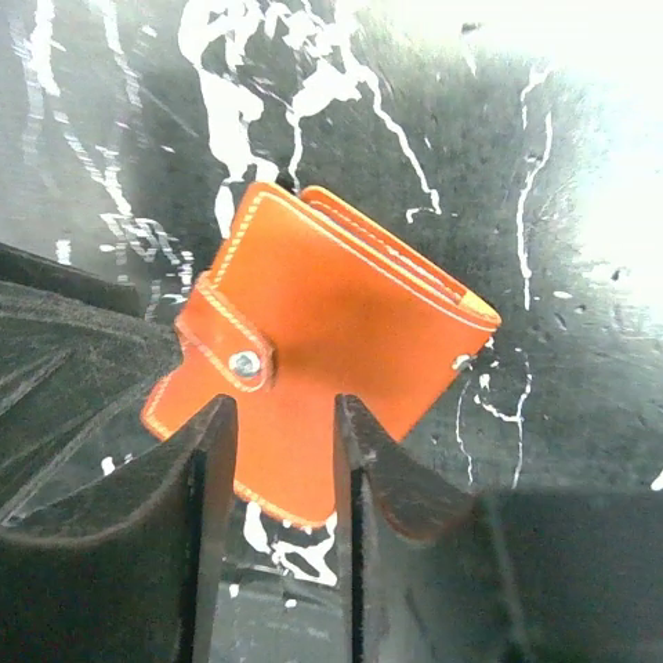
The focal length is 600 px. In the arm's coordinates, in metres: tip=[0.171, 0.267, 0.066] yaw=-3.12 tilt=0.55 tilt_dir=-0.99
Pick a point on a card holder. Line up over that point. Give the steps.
Card holder: at (322, 316)
Spot straight below the gripper: (324, 347)
Error right in the picture ≈ -0.001 m
Error up in the picture ≈ 0.010 m
Picture right, in the arm's axes = (cos(yaw), sin(yaw)) = (cos(-3.12), sin(-3.12)) = (-1.000, -0.022)
Picture up, in the arm's axes = (-sin(yaw), cos(yaw)) = (0.022, -1.000)
Move = error right * picture right + error up * picture up = -0.001 * (-1.000, -0.022) + 0.010 * (0.022, -1.000) = (0.001, -0.010) m
Goal = tip + move = (0.171, 0.267) + (0.001, -0.010) = (0.172, 0.257) m
Length of the move = sqrt(0.001^2 + (-0.010)^2) = 0.010 m
Lined up before moving (within 0.02 m)? 0.010 < 0.02, so yes
